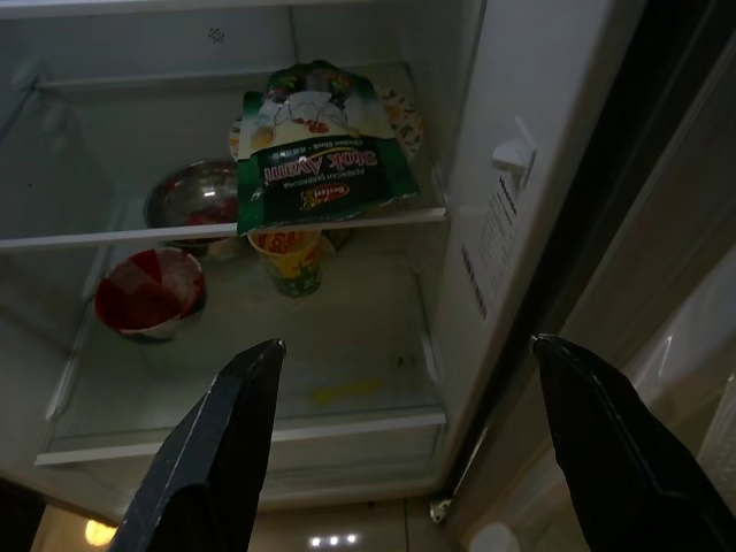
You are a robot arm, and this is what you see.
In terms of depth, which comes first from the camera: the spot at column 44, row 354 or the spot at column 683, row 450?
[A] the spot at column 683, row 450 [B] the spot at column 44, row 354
A
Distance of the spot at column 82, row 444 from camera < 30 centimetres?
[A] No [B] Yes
A
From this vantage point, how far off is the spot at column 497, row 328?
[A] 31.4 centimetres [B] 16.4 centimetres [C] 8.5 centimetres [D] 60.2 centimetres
A
